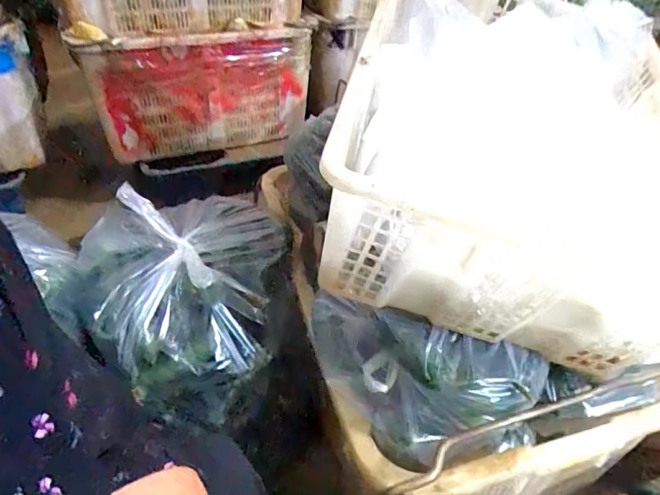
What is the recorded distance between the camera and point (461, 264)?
1.206ft

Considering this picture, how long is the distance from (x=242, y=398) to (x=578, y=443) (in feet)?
1.319

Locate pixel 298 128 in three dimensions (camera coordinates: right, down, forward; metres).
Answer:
(-0.105, -0.395, 1.542)

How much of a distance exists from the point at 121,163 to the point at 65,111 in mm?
205

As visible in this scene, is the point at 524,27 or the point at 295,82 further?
the point at 295,82

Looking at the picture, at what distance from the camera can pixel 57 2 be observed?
104.9 centimetres

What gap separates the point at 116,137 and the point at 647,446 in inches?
54.01

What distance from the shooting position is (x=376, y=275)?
0.404m

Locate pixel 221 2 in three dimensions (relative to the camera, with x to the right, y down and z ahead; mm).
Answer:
(-262, -594, 1127)

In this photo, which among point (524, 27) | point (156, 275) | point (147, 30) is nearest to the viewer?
point (524, 27)

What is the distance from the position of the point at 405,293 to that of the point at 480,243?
0.106 m

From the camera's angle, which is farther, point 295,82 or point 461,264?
point 295,82

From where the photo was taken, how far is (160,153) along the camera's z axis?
4.391ft

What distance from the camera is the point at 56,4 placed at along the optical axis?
3.474 ft

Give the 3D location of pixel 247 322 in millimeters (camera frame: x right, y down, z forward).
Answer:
(-107, 97, 600)

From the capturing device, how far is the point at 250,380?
61.4 cm

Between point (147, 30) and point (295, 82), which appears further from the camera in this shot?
point (295, 82)

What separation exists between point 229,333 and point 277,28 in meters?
0.910

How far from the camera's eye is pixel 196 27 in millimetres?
1123

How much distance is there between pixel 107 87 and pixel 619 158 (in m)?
1.139

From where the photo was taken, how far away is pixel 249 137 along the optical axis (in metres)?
1.367

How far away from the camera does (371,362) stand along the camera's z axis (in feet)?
1.751

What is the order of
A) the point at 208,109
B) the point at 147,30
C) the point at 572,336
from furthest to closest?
the point at 208,109 → the point at 147,30 → the point at 572,336
